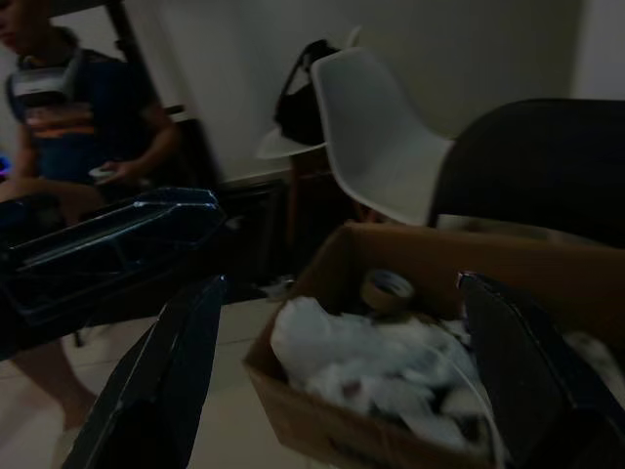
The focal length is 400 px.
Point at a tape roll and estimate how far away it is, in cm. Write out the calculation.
Position in the image: (387, 292)
Edges: (364, 282), (408, 304)
Apparent span = √((408 − 364)² + (304 − 282)²) = 49 px
True span ≈ 7.2 cm
Depth = focal length × true span / apparent span = 400 × 7.2 / 49 = 58.8 cm
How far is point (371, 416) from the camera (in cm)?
37.6
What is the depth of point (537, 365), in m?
0.07
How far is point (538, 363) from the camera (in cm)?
7.3
